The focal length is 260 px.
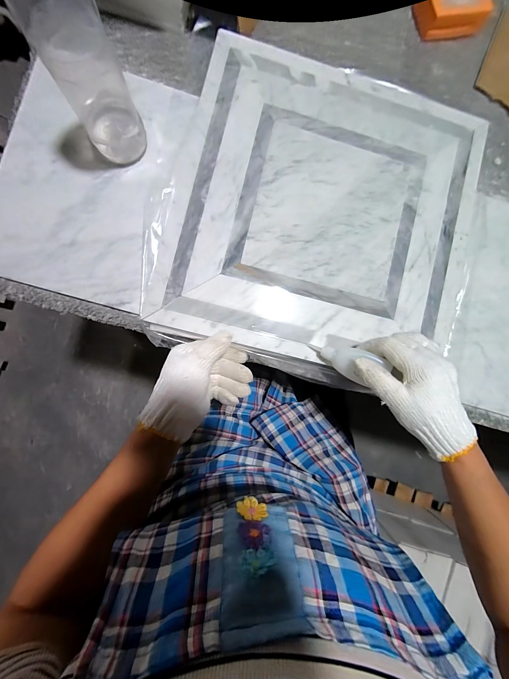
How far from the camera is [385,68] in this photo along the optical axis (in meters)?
0.408

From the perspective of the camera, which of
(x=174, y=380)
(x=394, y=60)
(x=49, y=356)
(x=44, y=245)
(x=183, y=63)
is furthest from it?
(x=49, y=356)

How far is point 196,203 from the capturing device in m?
0.340

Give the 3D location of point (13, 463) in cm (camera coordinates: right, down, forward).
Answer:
(-97.3, 49.8, 106.6)

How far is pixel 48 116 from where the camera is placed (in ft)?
1.112

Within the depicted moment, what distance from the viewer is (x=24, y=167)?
335 mm

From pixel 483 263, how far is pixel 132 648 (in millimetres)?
546

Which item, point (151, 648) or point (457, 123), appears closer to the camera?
point (151, 648)

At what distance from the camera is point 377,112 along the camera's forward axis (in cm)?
37.2

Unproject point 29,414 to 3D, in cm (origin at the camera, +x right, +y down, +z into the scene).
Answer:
(-91.0, 30.4, 106.9)

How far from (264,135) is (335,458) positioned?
0.462 meters

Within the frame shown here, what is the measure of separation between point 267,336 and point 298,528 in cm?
20.0

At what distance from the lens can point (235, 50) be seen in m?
0.358

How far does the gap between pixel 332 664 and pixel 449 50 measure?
0.733 metres

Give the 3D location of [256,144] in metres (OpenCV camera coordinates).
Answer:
(0.002, -0.260, 0.352)

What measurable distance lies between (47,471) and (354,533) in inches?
51.21

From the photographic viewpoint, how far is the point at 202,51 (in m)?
0.361

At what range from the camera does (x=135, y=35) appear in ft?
1.209

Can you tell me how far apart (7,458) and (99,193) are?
4.144 ft

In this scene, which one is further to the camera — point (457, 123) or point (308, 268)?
point (457, 123)

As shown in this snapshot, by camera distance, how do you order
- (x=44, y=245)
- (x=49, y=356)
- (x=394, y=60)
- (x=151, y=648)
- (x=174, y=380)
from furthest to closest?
(x=49, y=356)
(x=394, y=60)
(x=44, y=245)
(x=174, y=380)
(x=151, y=648)

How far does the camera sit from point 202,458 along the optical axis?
381 millimetres

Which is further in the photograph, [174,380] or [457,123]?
[457,123]
